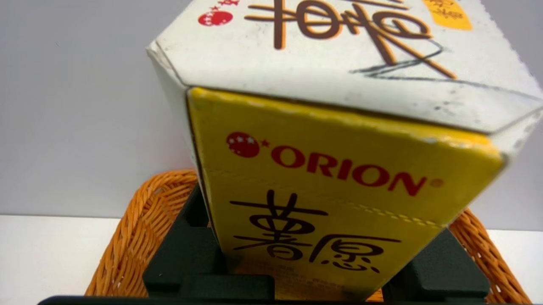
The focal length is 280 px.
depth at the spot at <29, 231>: 30.2 centimetres
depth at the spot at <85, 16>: 17.5 centimetres
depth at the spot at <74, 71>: 20.0 centimetres
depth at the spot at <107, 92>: 21.3 centimetres
